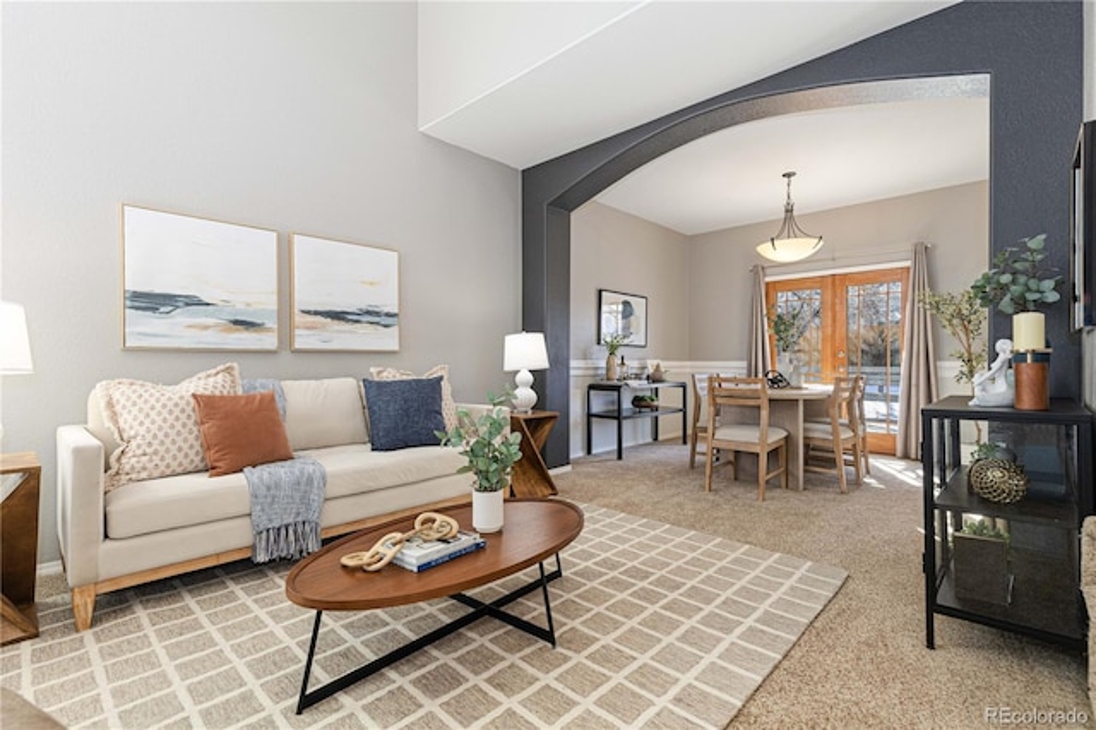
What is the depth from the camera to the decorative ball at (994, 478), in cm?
177.3
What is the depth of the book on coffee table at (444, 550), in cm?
163.7
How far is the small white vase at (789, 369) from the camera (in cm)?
429.7
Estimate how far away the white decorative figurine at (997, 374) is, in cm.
184.3
